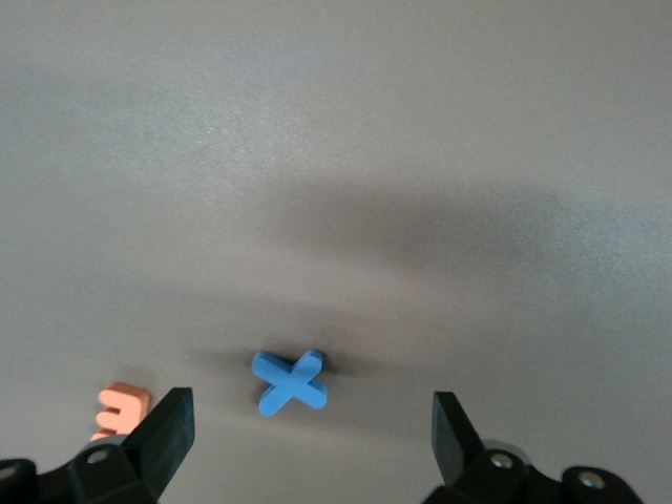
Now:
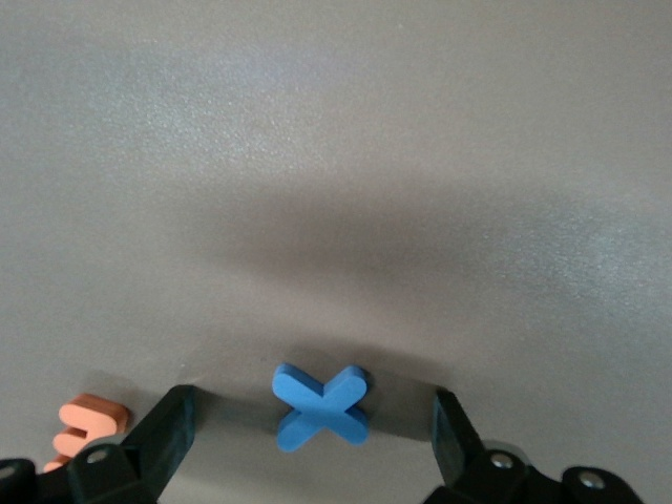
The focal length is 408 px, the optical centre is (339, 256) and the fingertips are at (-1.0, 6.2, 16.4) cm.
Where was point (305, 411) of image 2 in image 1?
[278, 385]
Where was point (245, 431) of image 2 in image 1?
[235, 403]
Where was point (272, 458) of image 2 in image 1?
[258, 422]
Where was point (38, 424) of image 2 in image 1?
[83, 406]
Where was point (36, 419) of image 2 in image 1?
[82, 403]
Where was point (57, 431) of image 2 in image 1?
[98, 410]
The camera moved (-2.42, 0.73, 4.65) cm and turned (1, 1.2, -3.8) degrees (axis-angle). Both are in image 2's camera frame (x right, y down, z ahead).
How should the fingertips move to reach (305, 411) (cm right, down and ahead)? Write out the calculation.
In image 1: (278, 385)
Lens distortion: small
Without the rotation = (278, 385) rotated by (-1, -1.2, 3.8) degrees = (260, 389)
Parallax in x = 260 - 305 = -45 px
Pixels from centre = 260 - 339 = -79 px
Depth = (focal length * move right - pixels from centre * move ahead) / parallax = (408 * (-2.42) - (-79) * 4.65) / (-45) = (-987.36 - (-367.35)) / (-45) = -620.01 / (-45) = 13.8 cm
Right of the camera = (x - centre x) * depth / focal length = (305 - 339) * 13.8 / 408 = -1.2 cm
Down from the camera = (y - centre y) * depth / focal length = (411 - 256) * 13.8 / 408 = 5.2 cm
Offset = (right, down, depth) - fingertips = (-1.2, 5.2, 13.8) - (-1.0, 6.2, 16.4) = (-0.2, -1.0, -2.6) cm
Is that point where the fingertips would close? maybe
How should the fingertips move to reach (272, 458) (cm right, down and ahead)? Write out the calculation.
In image 1: (258, 422)
Lens distortion: small
Without the rotation = (258, 422) rotated by (-1, -1.2, 3.8) degrees = (237, 425)
Parallax in x = 237 - 272 = -35 px
Pixels from centre = 237 - 339 = -102 px
Depth = (focal length * move right - pixels from centre * move ahead) / parallax = (408 * (-2.42) - (-102) * 4.65) / (-35) = (-987.36 - (-474.3)) / (-35) = -513.06 / (-35) = 14.7 cm
Right of the camera = (x - centre x) * depth / focal length = (272 - 339) * 14.7 / 408 = -2.4 cm
Down from the camera = (y - centre y) * depth / focal length = (458 - 256) * 14.7 / 408 = 7.3 cm
Offset = (right, down, depth) - fingertips = (-2.4, 7.3, 14.7) - (-1.0, 6.2, 16.4) = (-1.4, 1.1, -1.7) cm
Is that point where the fingertips would close? yes
